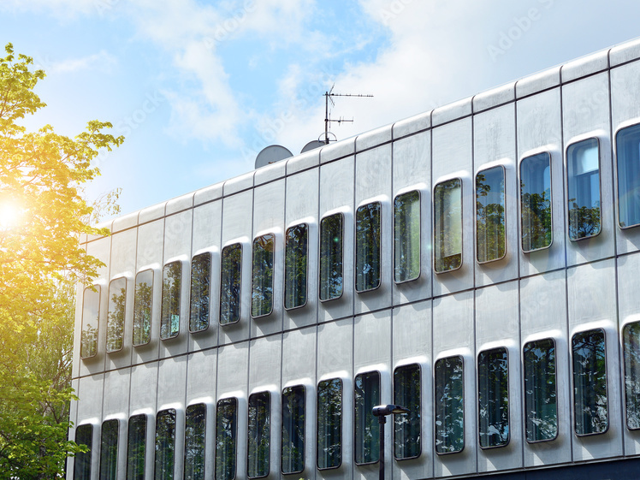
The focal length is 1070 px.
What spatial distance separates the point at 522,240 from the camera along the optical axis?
76.6ft

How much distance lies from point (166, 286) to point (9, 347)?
651 centimetres

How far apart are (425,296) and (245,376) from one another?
6.42 metres

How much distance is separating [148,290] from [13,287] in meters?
6.85

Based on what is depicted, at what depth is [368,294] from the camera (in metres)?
26.4

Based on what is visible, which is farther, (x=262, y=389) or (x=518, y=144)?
(x=262, y=389)

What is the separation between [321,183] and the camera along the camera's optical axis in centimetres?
2835

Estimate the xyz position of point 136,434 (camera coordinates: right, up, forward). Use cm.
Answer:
(-538, -569, 3157)

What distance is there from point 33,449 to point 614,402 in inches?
595

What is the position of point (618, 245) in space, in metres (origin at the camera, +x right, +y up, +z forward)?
(6.02, -0.12, 21.56)

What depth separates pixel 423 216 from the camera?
25.6 metres

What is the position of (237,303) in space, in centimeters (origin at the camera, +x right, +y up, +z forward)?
(-229, -175, 2978)

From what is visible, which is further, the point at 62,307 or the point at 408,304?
the point at 62,307

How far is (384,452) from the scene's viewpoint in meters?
25.1

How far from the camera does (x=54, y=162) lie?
85.4 feet

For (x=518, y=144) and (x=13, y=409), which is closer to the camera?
(x=518, y=144)

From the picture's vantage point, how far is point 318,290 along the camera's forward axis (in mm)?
27646

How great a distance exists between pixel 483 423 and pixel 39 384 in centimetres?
1131

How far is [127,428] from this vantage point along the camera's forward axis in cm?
3197

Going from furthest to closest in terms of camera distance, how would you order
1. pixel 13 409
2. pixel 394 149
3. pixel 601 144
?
1. pixel 13 409
2. pixel 394 149
3. pixel 601 144

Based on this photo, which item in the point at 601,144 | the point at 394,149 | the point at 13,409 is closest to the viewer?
the point at 601,144

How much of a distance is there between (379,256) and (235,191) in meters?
6.16

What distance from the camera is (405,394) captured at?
25015 millimetres
